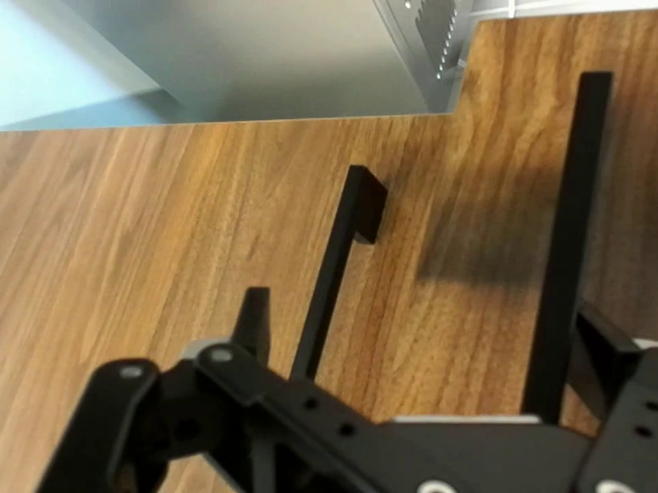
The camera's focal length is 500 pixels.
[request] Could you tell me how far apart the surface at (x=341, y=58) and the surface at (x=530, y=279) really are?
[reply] 38.7 centimetres.
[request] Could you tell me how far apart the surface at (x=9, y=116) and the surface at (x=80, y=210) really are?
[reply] 30.7 centimetres.
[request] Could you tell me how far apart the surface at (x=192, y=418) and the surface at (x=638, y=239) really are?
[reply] 20.4 centimetres.
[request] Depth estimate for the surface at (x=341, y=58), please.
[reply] 54.7 centimetres.
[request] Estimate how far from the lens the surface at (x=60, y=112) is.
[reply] 69.4 centimetres.
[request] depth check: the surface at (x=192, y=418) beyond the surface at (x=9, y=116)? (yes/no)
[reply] No.
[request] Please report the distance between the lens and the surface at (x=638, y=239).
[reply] 22.4 centimetres.
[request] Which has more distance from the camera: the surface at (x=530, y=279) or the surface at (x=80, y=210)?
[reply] The surface at (x=80, y=210).
